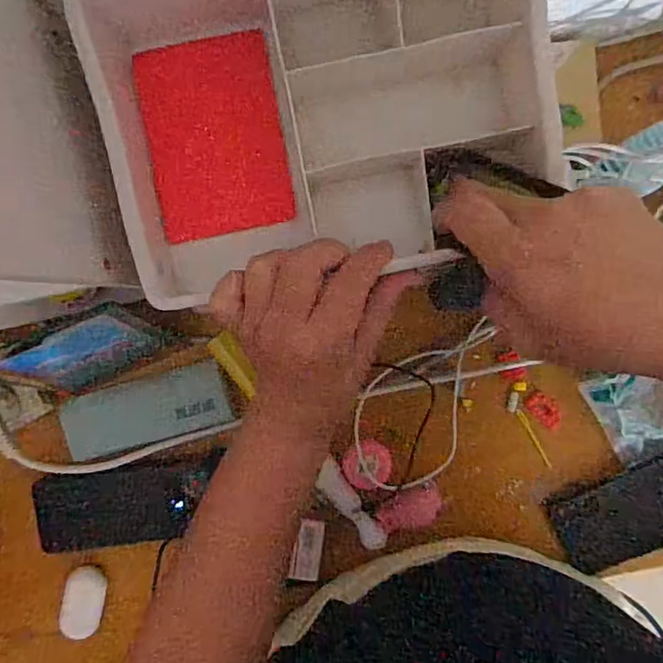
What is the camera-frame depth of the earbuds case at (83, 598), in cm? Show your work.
Edges: (91, 565), (75, 641)
Physical size across the view ≈ 7.7 cm
Size in pixels = √((91 - 75)² + (641 - 565)²) = 78 px
Focal length ≈ 560 px
Distance from the camera = focal length × physical size / size in pixels = 560 × 7.7 / 78 = 55.3 cm
